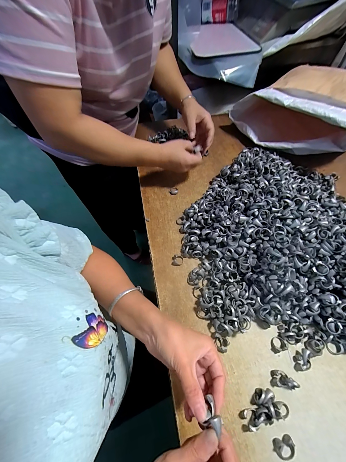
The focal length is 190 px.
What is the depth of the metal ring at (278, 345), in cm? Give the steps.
Edges: (275, 337), (280, 352)
Real size ≈ 2.8 cm
Apparent size = sqrt((280 - 275)^2 + (352 - 337)^2) = 16 px
Depth = focal length * real size / apparent size = 190 * 2.8 / 16 = 33.2 cm
